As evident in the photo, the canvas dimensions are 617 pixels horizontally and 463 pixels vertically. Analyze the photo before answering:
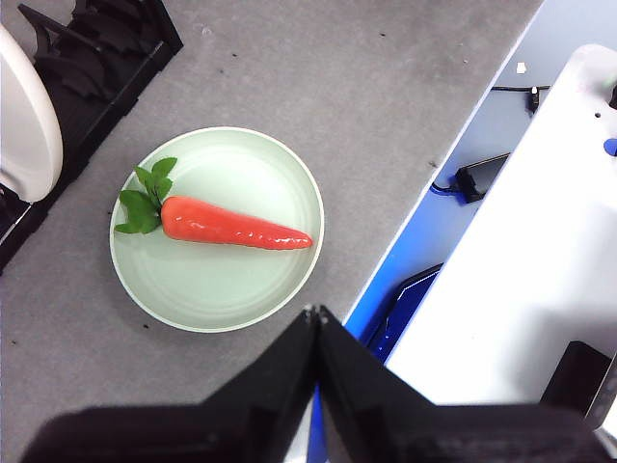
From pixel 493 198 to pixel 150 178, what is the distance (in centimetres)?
32.2

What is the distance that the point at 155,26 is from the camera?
0.451 metres

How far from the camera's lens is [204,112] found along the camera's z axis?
0.465 meters

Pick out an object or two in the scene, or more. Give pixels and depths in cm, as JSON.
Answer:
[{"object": "carrot", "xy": [232, 222], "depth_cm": 40.0}, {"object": "plate", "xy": [232, 280], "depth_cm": 41.1}]

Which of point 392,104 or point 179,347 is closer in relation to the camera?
point 179,347

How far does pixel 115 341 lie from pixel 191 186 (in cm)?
16.1

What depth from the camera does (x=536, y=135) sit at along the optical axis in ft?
1.415

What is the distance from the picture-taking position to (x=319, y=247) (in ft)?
1.318

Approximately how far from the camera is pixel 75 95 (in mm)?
470

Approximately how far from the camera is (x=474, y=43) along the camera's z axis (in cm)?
46.8

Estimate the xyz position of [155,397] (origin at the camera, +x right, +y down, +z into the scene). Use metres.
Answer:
(-0.142, 0.147, 0.389)

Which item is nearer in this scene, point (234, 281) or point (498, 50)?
point (234, 281)

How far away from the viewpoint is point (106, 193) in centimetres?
44.7

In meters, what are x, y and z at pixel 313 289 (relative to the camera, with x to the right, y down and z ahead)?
(-0.002, 0.054, 0.408)

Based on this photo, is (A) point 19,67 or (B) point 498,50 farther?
(B) point 498,50

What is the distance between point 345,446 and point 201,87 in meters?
0.455

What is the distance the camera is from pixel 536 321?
1.255ft

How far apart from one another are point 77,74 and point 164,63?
3.53 inches
